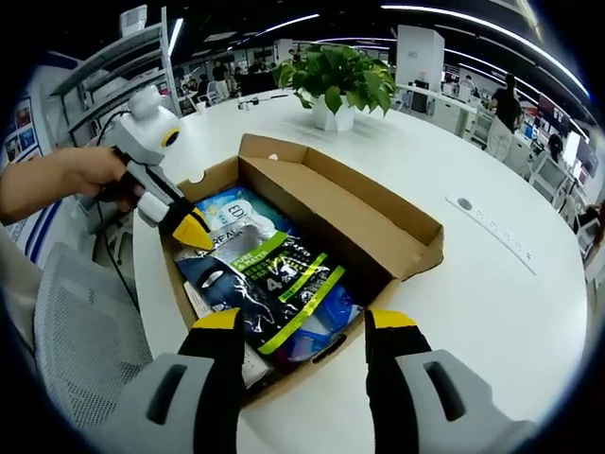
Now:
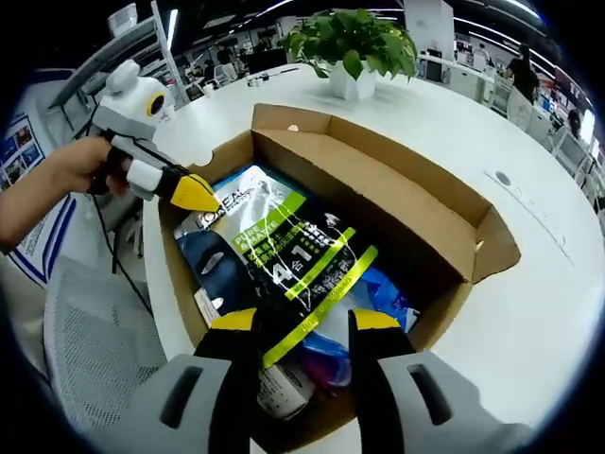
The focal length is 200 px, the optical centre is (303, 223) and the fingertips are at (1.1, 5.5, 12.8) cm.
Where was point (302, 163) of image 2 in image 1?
[279, 190]
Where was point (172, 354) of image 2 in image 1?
[157, 353]
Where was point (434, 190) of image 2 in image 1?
[392, 216]
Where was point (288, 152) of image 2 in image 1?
[268, 180]
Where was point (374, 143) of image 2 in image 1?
[343, 174]
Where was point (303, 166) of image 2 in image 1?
[280, 193]
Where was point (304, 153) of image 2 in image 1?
[281, 181]
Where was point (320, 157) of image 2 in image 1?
[295, 185]
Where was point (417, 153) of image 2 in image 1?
[379, 184]
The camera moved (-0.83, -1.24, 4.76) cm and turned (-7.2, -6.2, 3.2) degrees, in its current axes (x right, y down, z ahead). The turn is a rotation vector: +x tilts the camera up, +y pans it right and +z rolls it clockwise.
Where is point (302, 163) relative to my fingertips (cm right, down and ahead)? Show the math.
Match in image 1: (279, 190)
Lens distortion: small
Without the rotation = (279, 190) rotated by (7.2, 6.2, -3.2) degrees = (298, 165)
Shift in x = 298 − 302 = -4 px, too small to triangulate
Depth ≈ 18.6 cm
Right of the camera ≈ -0.1 cm
Down from the camera ≈ -5.8 cm
Offset = (right, down, depth) − fingertips = (-0.1, -5.8, 18.6) − (1.1, 5.5, 12.8) = (-1.2, -11.3, 5.8) cm
Would closing now pinch that exact spot? no
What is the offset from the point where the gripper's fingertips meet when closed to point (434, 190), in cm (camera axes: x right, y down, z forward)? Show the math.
Match in image 1: (392, 216)
Lens distortion: too large to triangulate
Depth ≈ 21.6 cm
Right of the camera ≈ 16.9 cm
Down from the camera ≈ -4.3 cm
Offset = (right, down, depth) − fingertips = (16.9, -4.3, 21.6) − (1.1, 5.5, 12.8) = (15.8, -9.8, 8.8) cm
Would closing now pinch that exact spot? no
